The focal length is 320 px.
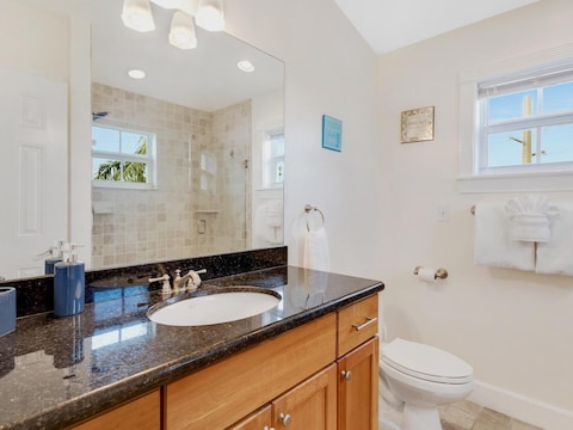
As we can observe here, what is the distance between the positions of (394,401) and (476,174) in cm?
145

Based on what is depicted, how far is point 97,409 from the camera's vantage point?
0.51 meters

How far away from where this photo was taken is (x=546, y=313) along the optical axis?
1735mm

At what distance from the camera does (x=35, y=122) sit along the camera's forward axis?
0.91 m

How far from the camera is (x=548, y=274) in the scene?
167 cm

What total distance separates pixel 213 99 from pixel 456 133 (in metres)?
1.52

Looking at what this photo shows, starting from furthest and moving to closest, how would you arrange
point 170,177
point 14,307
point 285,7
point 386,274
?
point 386,274 → point 285,7 → point 170,177 → point 14,307

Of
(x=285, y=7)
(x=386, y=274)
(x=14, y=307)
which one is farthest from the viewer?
(x=386, y=274)

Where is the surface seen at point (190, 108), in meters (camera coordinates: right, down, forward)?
(-0.38, -0.43, 1.31)

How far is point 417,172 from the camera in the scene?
2188mm

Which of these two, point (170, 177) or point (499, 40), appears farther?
point (499, 40)

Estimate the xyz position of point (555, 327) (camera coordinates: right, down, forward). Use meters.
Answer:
(1.45, 0.61, 1.71)

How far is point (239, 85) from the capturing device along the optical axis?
1.50 metres

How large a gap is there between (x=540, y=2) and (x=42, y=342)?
8.58ft

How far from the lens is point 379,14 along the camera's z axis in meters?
2.04

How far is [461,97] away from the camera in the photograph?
1.99 metres

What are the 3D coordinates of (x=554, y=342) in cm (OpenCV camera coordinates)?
(145, 68, 171)

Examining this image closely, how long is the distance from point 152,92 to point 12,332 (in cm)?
85

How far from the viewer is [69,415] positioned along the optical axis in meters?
0.48

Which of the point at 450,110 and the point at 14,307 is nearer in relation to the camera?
the point at 14,307

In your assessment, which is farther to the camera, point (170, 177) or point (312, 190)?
point (312, 190)

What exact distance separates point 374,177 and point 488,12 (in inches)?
46.0
